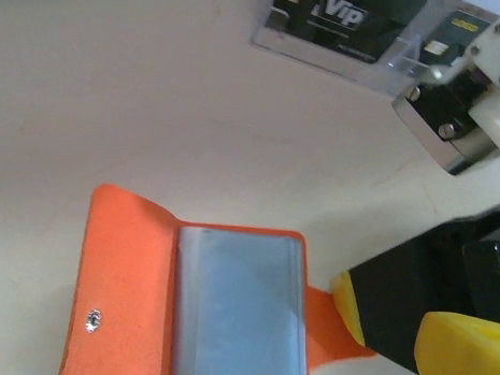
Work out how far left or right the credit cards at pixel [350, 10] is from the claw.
9.0cm right

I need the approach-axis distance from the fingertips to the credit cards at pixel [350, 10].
20.7cm

